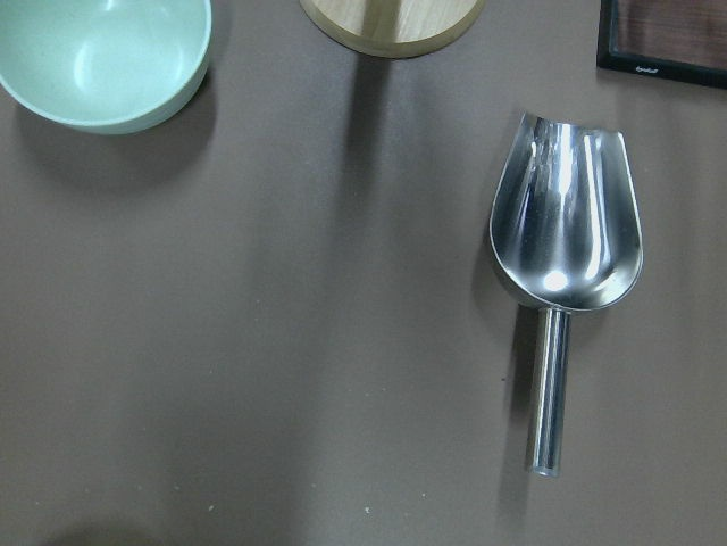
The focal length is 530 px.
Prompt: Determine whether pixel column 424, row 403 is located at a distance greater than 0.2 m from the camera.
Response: Yep

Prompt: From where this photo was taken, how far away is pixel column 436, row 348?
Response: Its depth is about 0.350 m.

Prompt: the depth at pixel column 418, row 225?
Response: About 0.363 m from the camera.

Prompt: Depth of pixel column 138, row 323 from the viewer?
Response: I'd say 0.342 m.

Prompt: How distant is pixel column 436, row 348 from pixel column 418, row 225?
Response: Around 0.085 m, point to point.

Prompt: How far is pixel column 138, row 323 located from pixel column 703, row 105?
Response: About 0.432 m apart.

